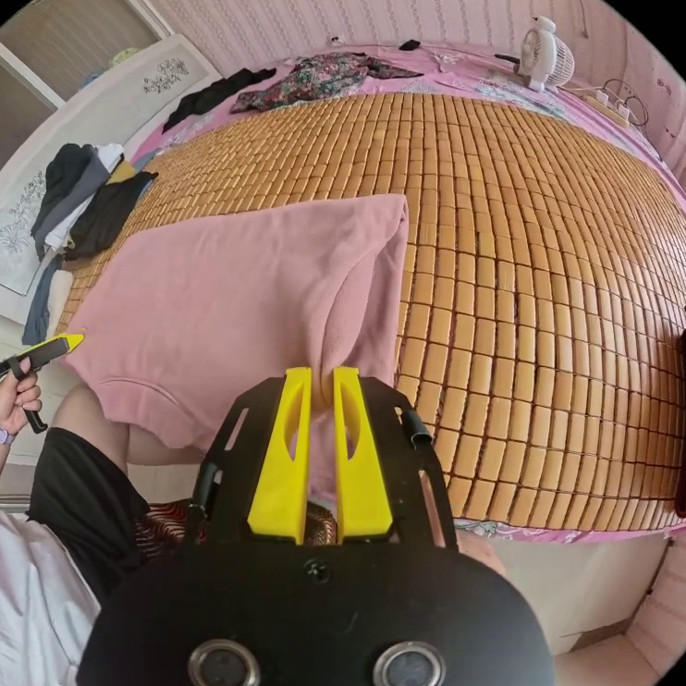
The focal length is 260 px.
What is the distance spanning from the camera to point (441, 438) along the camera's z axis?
26.7 cm

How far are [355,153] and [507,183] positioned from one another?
313 mm

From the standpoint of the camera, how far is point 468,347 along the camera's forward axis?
29.6 cm

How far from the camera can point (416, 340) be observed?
312 mm

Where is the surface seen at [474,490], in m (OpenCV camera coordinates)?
(0.150, 0.158, 0.239)

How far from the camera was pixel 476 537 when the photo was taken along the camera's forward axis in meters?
0.238

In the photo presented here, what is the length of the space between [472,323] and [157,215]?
0.836 metres

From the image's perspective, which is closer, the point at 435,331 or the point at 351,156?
the point at 435,331

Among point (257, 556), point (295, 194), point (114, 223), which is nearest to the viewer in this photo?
point (257, 556)

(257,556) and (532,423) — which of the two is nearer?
(257,556)

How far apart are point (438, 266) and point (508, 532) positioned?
35.7 cm

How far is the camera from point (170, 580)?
32mm

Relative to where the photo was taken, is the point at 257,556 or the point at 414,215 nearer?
the point at 257,556

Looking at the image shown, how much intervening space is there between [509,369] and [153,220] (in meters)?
0.902

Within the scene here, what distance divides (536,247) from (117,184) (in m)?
1.184

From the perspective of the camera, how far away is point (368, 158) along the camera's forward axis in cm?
46.9

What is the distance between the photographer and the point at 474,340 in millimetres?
300

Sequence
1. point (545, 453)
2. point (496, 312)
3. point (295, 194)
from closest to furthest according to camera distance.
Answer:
point (545, 453) → point (496, 312) → point (295, 194)

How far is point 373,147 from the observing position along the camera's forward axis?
477 mm

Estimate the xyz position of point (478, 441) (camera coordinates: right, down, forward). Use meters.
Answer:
(0.154, 0.106, 0.257)

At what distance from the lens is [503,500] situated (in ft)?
0.745

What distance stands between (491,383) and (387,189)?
0.356 meters

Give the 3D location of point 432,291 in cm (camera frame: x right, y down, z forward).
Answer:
(11.7, -6.8, 33.0)
